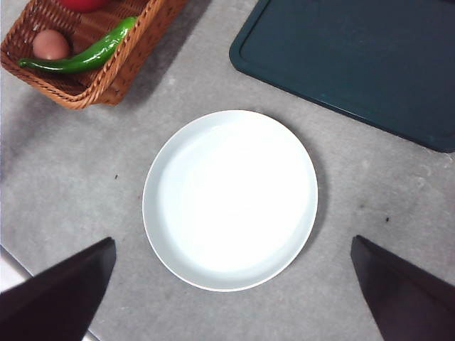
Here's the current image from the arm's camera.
forward distance from the jaw tips along the gripper's pointing direction to the green chili at (85, 53)	32.9 cm
horizontal and vertical TCP correction for the green chili at (85, 53)	left by 18.6 cm, up by 6.2 cm
